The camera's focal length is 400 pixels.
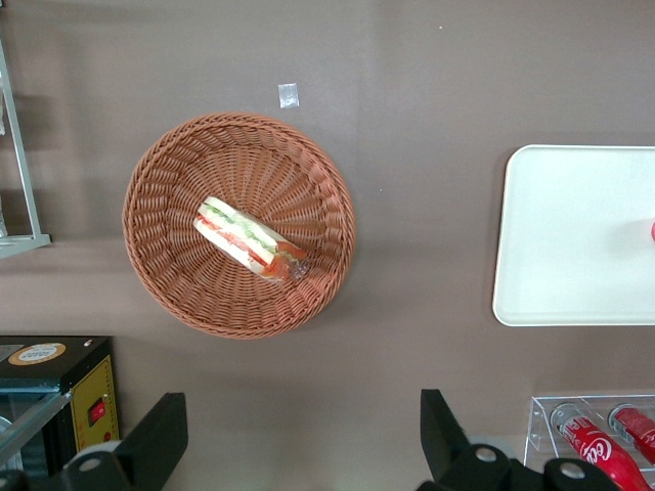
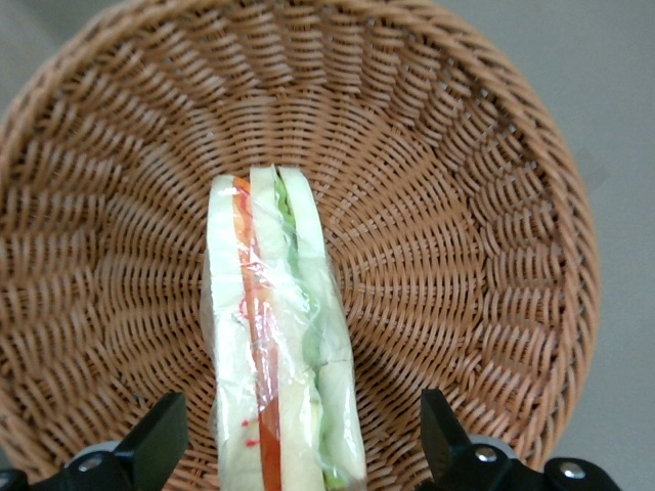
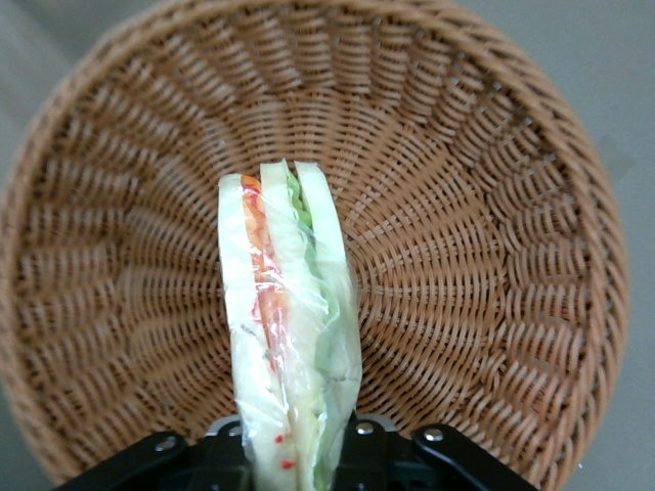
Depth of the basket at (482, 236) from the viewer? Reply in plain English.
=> Somewhere near 8.5 inches.
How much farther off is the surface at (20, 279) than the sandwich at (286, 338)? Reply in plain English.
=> The gap is 2.5 inches.
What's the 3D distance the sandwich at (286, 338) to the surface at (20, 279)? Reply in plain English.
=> Just about 5.9 inches.
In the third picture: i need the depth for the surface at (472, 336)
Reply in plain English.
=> Close to 8.6 inches.
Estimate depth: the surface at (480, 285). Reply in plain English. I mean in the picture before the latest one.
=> That's 8.8 inches.
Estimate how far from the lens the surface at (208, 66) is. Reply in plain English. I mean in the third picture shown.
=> It's about 7.8 inches away.
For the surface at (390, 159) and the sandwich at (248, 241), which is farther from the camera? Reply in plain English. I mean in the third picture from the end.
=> The surface at (390, 159) is deeper.
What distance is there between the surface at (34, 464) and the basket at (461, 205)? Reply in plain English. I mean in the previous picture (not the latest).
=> The distance is about 9.8 inches.
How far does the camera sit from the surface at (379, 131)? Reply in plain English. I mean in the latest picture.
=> I'd say 8.5 inches.
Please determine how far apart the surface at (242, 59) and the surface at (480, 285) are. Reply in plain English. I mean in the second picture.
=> Just about 7.0 inches.
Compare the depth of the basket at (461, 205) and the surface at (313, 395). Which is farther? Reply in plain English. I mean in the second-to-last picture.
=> The basket at (461, 205) is farther.
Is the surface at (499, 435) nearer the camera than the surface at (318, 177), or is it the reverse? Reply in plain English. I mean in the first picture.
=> The surface at (318, 177), by the look of it.
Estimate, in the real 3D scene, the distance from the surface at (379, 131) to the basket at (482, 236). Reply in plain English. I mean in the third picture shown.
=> Close to 3.1 inches.
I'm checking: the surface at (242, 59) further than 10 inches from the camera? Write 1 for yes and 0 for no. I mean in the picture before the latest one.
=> 0
